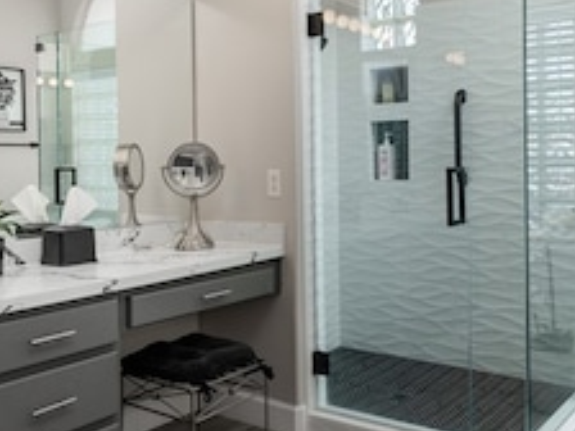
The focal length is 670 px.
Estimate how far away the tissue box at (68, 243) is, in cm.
266.0
